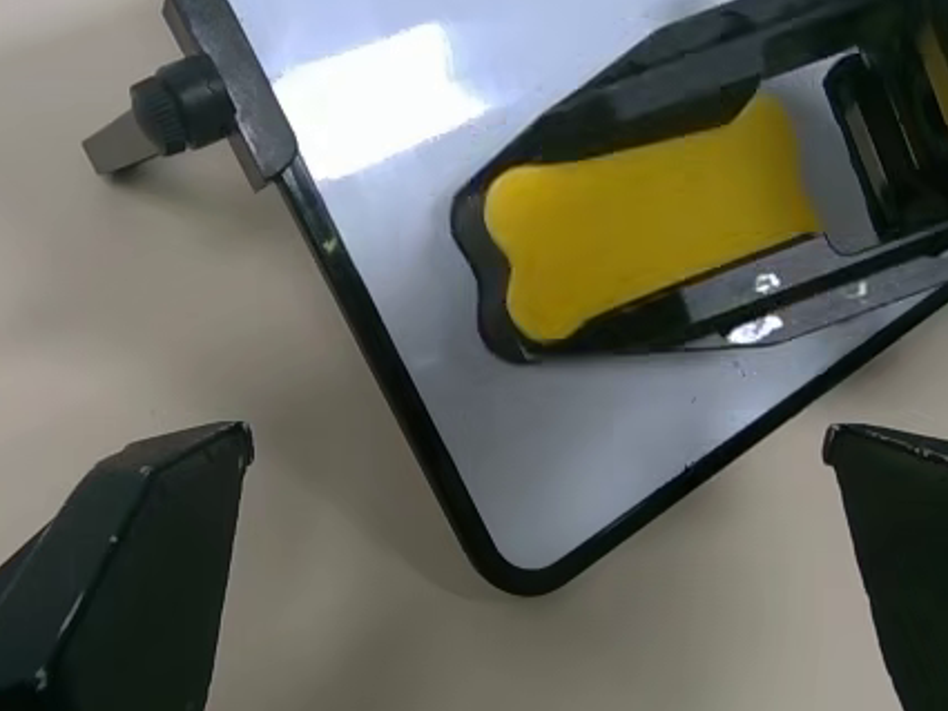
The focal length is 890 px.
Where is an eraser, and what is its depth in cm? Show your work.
Location: (654, 252)
Edges: (507, 263), (800, 175)
Span in the image = √((800 − 507)² + (263 − 175)²) = 306 px
Actual span ≈ 5.1 cm
Depth = focal length × actual span ÷ span in the image = 890 × 5.1 ÷ 306 = 14.8 cm
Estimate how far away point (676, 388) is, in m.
0.156
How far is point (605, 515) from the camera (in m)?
0.149
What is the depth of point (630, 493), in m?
0.151
